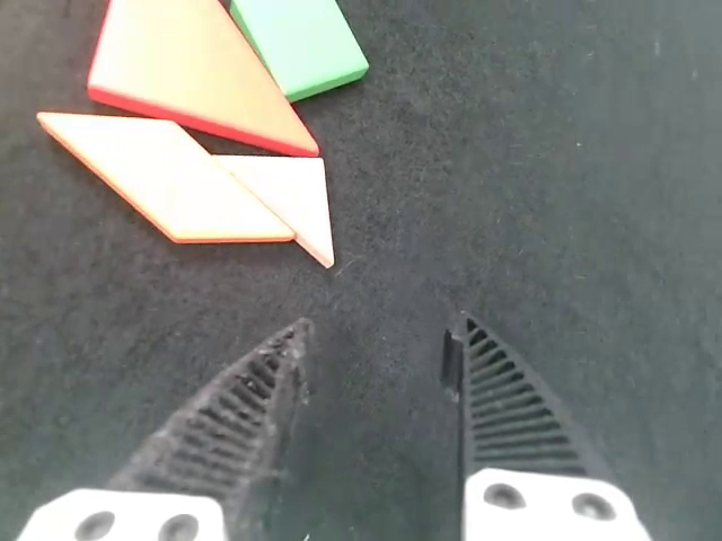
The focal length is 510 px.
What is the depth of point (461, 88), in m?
0.191
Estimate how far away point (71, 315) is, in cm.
13.2
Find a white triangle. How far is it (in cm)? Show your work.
Location: (287, 197)
Endpoints: (272, 212), (323, 162)
Size in pixels = sqrt((323 - 272)**2 + (212 - 162)**2) = 71 px
Physical size ~ 2.3 cm
Distance = focal length * physical size / size in pixels = 510 * 2.3 / 71 = 16.5 cm
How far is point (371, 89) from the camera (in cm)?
17.6
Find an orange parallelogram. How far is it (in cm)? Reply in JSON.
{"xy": [164, 176], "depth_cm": 14.0}
